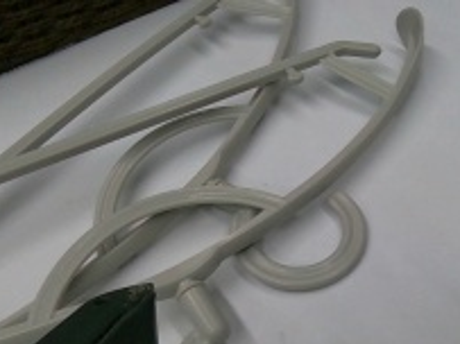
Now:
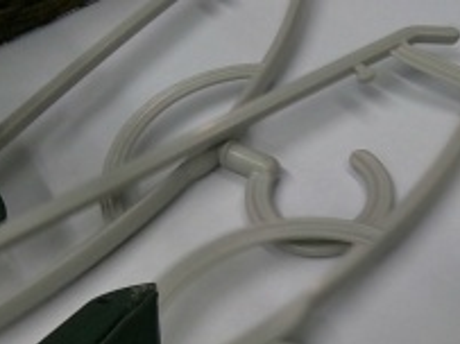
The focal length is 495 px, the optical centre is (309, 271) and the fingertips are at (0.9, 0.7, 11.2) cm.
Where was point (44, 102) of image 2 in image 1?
[44, 134]
